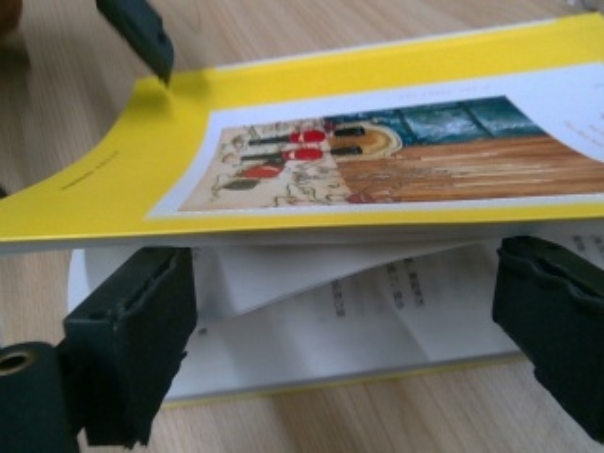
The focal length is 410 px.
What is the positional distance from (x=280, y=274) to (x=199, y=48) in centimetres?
17.2

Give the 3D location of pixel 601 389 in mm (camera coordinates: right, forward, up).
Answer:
(48, 65, -26)

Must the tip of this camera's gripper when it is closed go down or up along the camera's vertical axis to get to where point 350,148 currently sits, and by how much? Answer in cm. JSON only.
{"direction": "up", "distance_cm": 3.5}

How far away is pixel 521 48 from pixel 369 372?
0.16 m

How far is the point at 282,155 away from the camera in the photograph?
0.14 metres

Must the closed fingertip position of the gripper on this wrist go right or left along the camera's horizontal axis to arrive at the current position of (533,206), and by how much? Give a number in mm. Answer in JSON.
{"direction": "right", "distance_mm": 39}

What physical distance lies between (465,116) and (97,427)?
13.9cm

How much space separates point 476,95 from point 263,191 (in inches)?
3.87

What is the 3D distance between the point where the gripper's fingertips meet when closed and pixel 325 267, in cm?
1.3

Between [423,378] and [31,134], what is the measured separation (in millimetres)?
210

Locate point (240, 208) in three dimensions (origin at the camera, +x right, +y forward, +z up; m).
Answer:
(-0.017, 0.111, 0.005)

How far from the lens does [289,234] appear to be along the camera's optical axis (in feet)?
0.29

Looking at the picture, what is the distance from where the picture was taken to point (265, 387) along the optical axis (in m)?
0.13

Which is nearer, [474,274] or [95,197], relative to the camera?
[95,197]

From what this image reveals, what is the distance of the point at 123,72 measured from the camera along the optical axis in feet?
0.72

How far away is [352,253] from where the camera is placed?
3.93 inches

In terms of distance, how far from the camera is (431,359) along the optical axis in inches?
5.28

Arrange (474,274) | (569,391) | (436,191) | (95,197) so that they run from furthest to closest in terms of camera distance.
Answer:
(474,274), (95,197), (436,191), (569,391)

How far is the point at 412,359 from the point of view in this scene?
0.13 meters

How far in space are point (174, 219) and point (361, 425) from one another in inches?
3.39

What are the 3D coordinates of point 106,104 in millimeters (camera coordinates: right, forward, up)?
(-99, 208, 62)

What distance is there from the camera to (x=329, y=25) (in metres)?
0.22

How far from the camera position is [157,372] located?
0.07m

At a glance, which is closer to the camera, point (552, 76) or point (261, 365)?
point (261, 365)

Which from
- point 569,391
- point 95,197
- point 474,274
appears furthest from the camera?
point 474,274

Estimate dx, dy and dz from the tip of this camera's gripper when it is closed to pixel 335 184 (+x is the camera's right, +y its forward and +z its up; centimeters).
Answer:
(-0.1, 1.0, 2.1)
